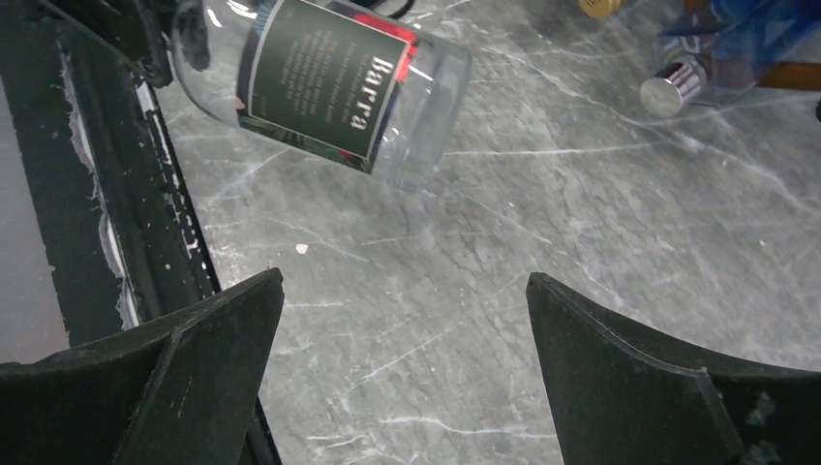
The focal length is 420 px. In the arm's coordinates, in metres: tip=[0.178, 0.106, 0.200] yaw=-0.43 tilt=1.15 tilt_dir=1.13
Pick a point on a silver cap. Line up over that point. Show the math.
Silver cap: pixel (671, 89)
Going straight down, the gripper lands at: (408, 321)
Offset right in the picture ≈ 0.190 m
Offset up in the picture ≈ 0.160 m
Picture right, in the arm's axes = (cos(yaw), sin(yaw)) = (cos(-0.43), sin(-0.43)) = (0.909, -0.417)
Picture up, in the arm's axes = (-sin(yaw), cos(yaw)) = (0.417, 0.909)
Move = offset right × picture right + offset up × picture up = 0.190 × (0.909, -0.417) + 0.160 × (0.417, 0.909) = (0.239, 0.066) m
Goal = tip + move = (0.178, 0.106) + (0.239, 0.066) = (0.417, 0.172) m
Length of the move = √(0.239² + 0.066²) = 0.248 m
Lined up already (within 0.02 m)? 0.248 ≥ 0.02, so no
